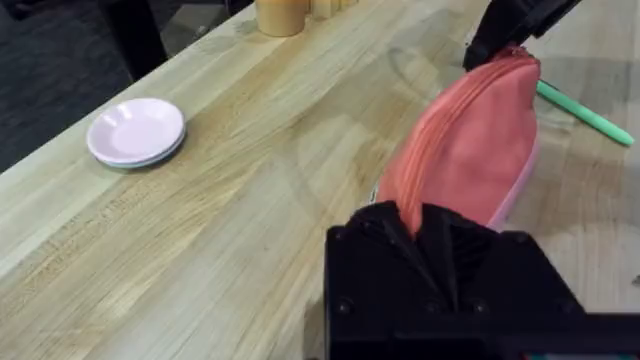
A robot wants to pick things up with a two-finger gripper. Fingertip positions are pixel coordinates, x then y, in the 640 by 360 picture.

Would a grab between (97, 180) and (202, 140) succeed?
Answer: No

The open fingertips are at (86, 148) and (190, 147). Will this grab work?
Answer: Yes

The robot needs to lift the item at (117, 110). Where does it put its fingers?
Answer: [[90, 160], [190, 121]]

